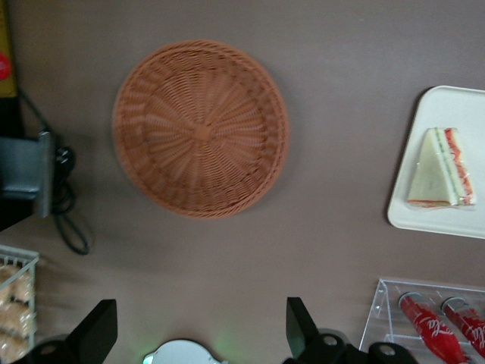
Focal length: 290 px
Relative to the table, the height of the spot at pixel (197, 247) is 0 centimetres.
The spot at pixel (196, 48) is 4 centimetres above the table.
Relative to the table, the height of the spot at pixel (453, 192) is 9 centimetres.
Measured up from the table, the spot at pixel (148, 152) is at 2 centimetres.
